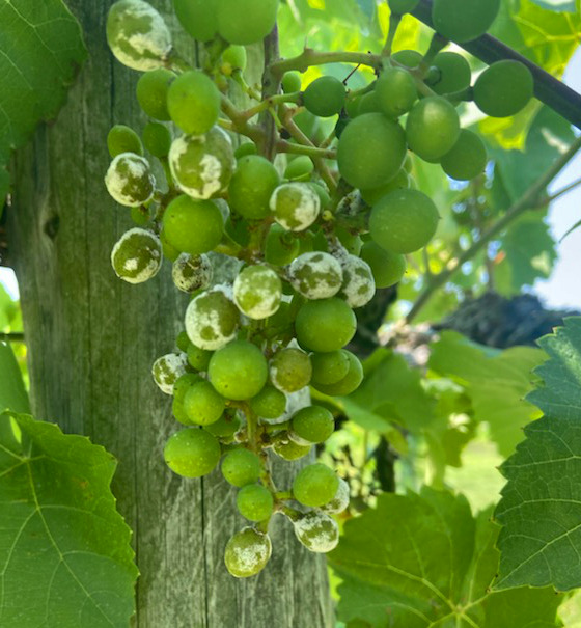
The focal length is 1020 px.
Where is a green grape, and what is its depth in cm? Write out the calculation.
Position in the image: (372, 144)
Edge pixels: (353, 185), (387, 119)
Apparent size = sqrt((387 - 353)^2 + (185 - 119)^2) = 74 px
True size ≈ 1.5 cm
Distance from the camera = focal length * true size / apparent size = 1020 * 1.5 / 74 = 20.7 cm
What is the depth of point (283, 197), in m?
0.199
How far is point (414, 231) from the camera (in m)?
0.202
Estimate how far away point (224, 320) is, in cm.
20.2
